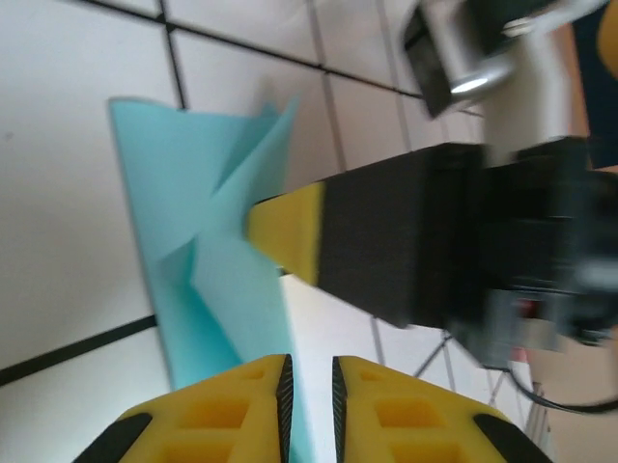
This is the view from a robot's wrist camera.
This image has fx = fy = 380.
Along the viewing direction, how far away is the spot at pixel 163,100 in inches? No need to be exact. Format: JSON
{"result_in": 5}
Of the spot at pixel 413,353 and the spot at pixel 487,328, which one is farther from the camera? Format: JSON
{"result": "spot at pixel 413,353"}
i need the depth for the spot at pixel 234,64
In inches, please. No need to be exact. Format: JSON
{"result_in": 6}
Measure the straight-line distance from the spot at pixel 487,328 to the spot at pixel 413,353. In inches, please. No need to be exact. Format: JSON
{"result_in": 6}
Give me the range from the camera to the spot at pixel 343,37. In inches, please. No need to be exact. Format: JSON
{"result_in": 9}
